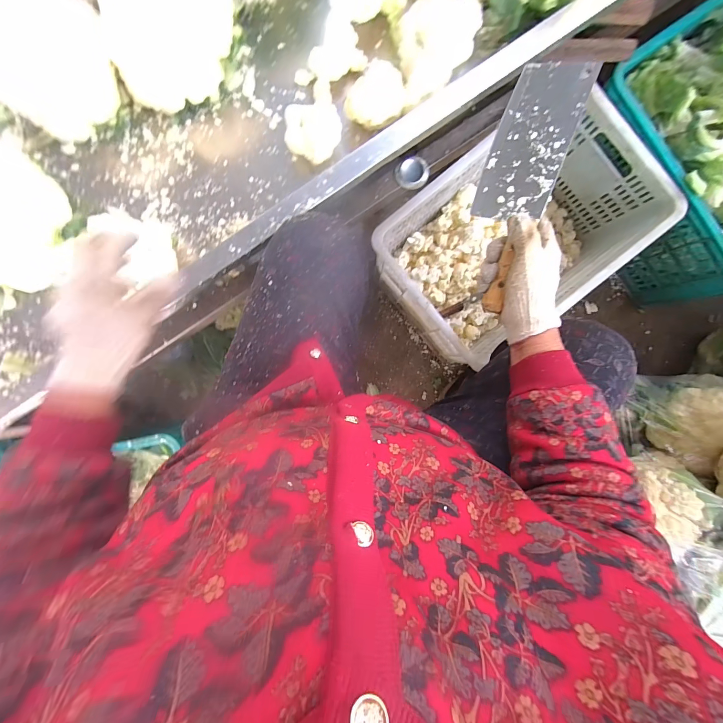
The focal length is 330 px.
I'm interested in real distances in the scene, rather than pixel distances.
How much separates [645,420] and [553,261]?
525 millimetres

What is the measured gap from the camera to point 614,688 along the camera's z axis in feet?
0.48

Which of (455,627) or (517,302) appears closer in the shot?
(455,627)

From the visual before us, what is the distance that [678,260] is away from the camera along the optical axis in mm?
749

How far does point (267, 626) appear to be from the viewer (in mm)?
158

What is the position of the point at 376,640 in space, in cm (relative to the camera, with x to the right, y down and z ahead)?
(0.7, 12.4, 14.8)

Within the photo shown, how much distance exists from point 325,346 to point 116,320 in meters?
0.23

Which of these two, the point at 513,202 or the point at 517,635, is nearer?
the point at 517,635

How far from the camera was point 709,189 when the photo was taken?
2.054ft

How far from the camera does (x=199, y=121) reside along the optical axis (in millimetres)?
533

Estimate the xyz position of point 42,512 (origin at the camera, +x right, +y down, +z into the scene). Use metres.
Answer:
(-0.268, 0.127, 0.279)

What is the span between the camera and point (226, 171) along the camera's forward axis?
529 millimetres

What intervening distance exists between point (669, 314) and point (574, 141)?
0.54 metres

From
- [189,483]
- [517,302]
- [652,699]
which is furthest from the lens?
[517,302]

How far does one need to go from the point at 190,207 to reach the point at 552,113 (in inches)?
20.53

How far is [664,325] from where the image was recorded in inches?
35.43

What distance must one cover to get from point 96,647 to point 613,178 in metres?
1.02

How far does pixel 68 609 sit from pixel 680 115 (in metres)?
1.04

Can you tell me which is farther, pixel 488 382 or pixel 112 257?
pixel 488 382

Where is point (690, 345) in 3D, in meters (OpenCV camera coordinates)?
(0.891, -0.045, 0.898)

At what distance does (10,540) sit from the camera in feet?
0.88

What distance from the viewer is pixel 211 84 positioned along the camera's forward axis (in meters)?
0.51

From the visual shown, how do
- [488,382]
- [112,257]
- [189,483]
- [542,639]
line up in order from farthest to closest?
[488,382]
[112,257]
[189,483]
[542,639]
